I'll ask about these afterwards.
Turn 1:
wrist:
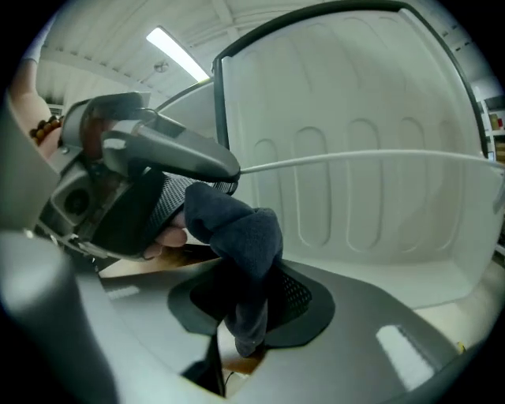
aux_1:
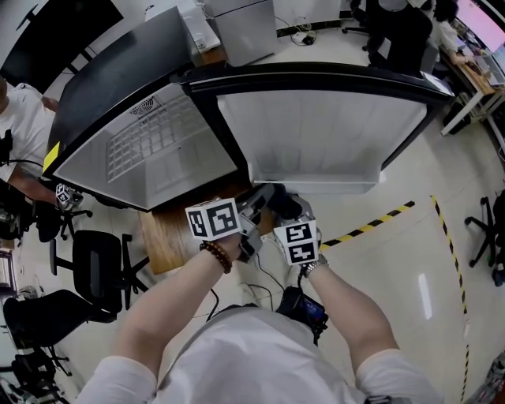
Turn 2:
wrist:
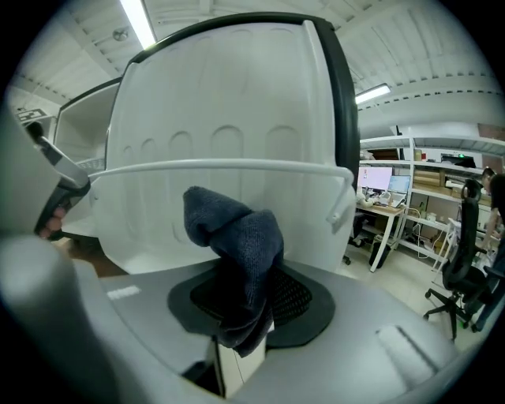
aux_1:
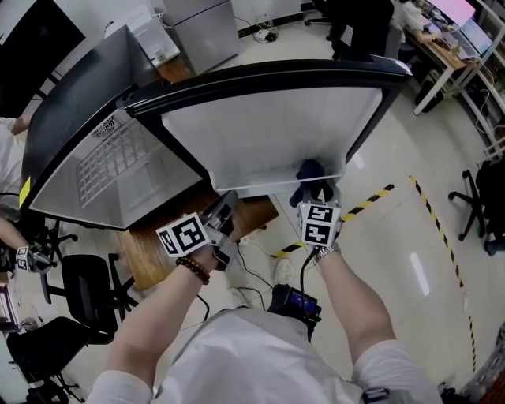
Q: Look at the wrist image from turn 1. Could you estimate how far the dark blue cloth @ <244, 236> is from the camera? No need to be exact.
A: approx. 82 mm
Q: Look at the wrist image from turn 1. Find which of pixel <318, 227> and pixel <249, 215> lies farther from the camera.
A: pixel <318, 227>
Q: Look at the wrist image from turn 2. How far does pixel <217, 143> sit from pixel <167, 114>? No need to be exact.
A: approx. 97 mm
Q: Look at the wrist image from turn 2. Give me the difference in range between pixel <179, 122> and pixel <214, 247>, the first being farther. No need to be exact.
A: approx. 32 mm
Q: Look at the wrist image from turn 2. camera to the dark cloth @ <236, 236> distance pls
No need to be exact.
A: approx. 83 mm
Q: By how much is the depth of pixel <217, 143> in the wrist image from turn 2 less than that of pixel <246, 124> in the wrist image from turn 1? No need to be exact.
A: 40 mm
